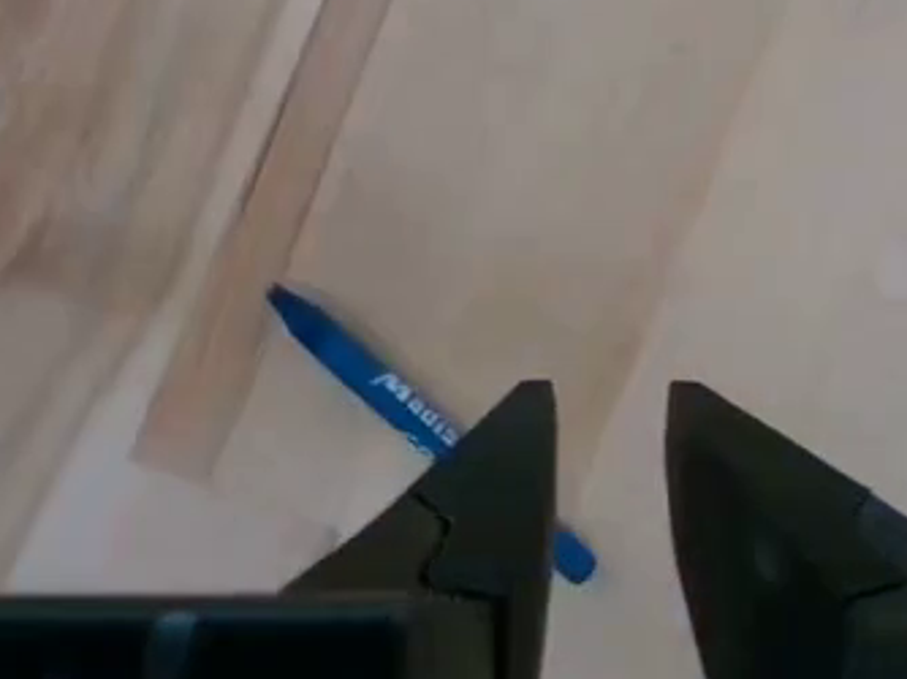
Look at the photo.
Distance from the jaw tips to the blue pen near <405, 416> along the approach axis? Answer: The blue pen near <405, 416> is 0.061 m ahead.
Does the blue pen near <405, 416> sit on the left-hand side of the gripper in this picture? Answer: Yep.
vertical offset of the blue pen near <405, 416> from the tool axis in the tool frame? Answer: Move 0.033 m down.
